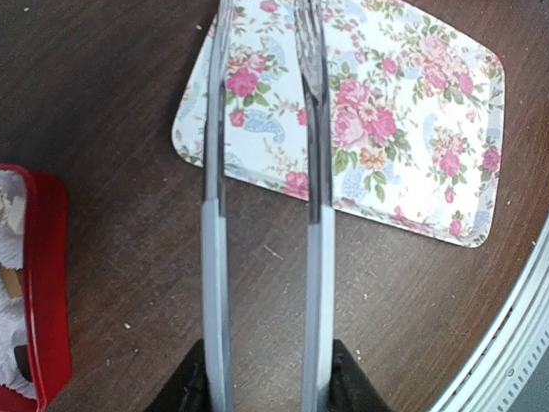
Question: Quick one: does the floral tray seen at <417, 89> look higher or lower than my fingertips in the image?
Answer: higher

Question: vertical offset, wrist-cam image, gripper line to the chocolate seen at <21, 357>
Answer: down 122 mm

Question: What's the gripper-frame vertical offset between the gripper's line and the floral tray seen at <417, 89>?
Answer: up 48 mm

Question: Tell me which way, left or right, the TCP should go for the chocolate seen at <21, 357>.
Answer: left

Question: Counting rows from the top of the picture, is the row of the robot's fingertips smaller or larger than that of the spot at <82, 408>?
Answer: smaller

